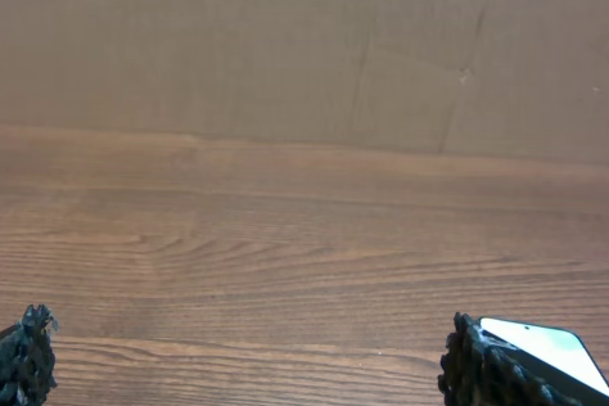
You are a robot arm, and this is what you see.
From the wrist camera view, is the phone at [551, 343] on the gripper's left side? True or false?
False.
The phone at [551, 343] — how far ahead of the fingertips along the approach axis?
Approx. 15.9 centimeters.
